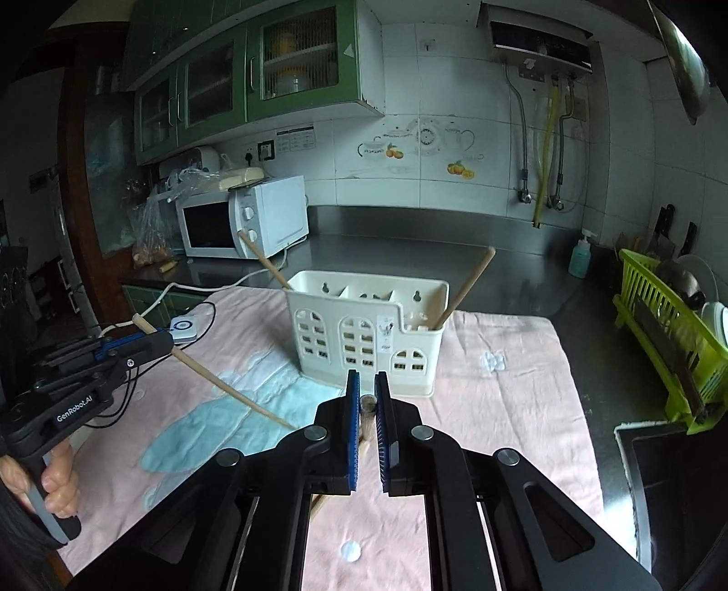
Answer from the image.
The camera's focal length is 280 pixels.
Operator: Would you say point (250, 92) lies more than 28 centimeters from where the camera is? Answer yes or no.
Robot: Yes.
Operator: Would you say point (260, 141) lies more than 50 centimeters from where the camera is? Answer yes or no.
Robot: Yes.
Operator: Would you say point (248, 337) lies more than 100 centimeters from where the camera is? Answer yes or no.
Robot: No.
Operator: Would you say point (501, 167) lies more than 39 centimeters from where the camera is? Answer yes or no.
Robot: Yes.
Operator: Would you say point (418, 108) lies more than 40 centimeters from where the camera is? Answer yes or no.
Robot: Yes.
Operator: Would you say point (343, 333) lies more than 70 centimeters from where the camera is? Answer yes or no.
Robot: No.
